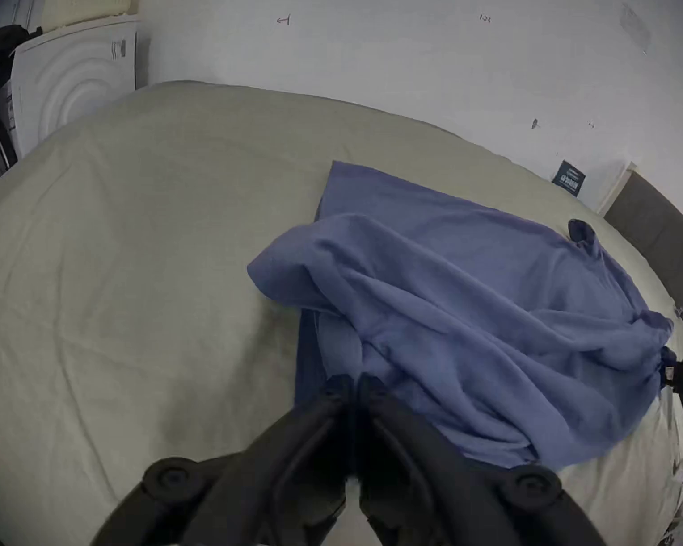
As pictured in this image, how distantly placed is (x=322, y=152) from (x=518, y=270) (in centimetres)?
27.4

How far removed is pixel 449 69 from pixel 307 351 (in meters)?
0.961

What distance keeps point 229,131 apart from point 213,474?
1.328 feet

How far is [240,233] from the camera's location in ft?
0.589

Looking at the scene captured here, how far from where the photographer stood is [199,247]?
16.4cm

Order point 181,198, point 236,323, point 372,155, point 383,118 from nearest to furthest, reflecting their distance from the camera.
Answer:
1. point 236,323
2. point 181,198
3. point 372,155
4. point 383,118

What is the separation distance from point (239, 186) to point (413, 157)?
0.983 feet

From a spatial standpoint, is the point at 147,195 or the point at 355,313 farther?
the point at 147,195

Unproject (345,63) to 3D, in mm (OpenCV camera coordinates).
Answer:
(2, -712, 668)

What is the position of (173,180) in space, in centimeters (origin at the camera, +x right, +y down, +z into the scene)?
(-17.2, -9.4, 21.2)

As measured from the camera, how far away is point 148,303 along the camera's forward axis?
5.00 inches

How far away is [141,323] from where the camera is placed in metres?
0.118

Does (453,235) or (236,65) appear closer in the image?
(453,235)

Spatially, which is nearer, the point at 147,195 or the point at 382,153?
the point at 147,195

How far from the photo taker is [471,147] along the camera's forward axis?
0.645 meters

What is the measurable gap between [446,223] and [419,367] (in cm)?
15.3

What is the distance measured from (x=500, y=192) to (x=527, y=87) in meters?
0.675

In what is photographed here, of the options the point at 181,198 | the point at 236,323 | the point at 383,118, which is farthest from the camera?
the point at 383,118

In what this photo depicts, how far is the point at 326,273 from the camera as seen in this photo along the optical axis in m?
0.145

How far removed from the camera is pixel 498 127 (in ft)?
2.380

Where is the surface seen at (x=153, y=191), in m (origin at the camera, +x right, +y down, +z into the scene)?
(-0.183, -0.078, 0.195)

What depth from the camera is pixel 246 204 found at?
20.4 centimetres

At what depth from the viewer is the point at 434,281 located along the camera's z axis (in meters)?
0.169
